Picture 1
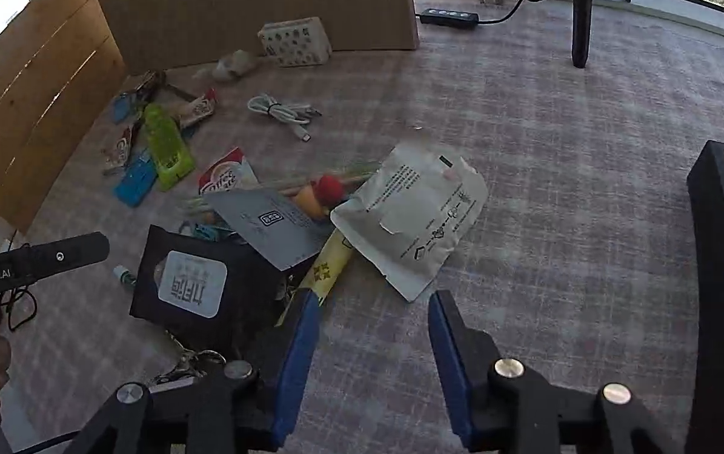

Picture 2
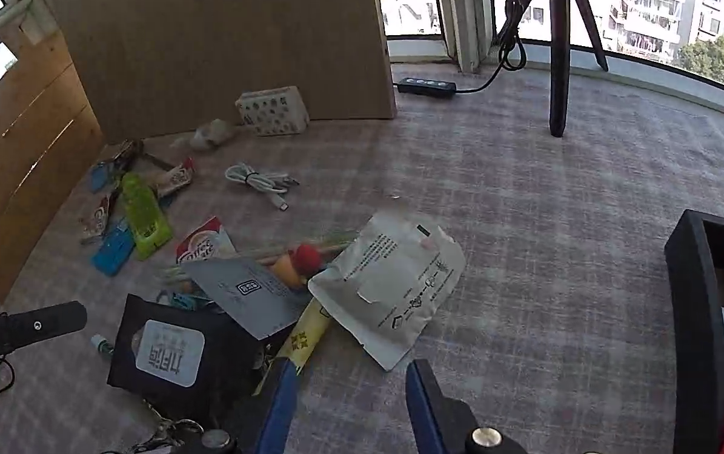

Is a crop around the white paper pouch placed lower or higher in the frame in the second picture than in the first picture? lower
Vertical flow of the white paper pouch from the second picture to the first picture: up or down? up
